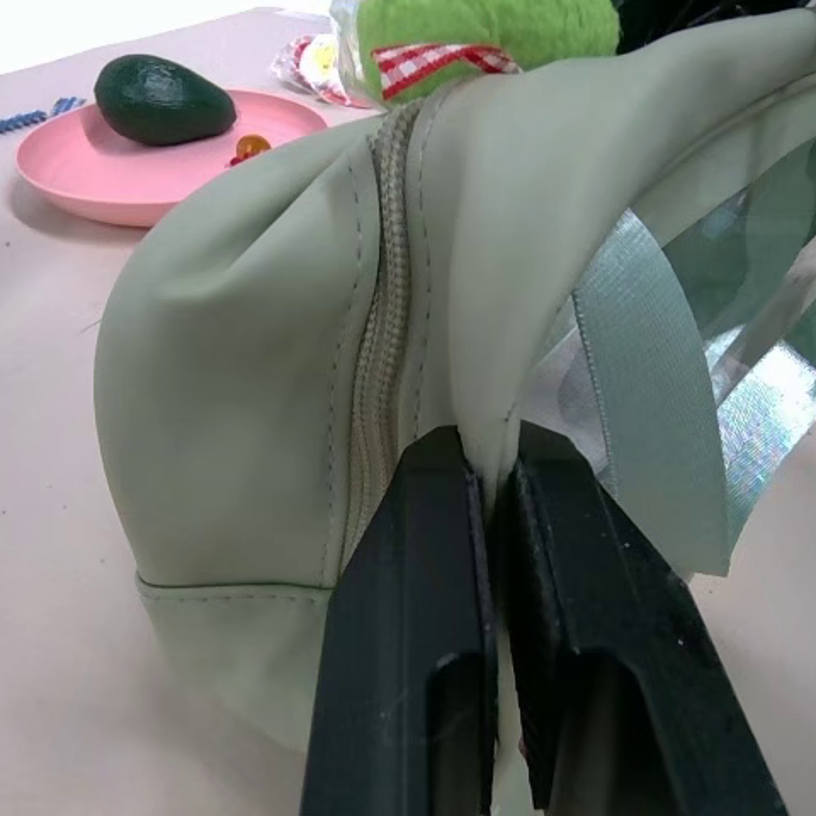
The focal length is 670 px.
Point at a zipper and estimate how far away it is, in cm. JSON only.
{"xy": [379, 325], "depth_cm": 10.5}
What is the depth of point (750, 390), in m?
0.154
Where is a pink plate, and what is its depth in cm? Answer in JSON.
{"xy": [148, 164], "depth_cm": 43.9}
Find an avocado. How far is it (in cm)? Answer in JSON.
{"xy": [165, 97], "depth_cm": 41.3}
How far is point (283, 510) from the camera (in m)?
0.119
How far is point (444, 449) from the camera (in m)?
0.085
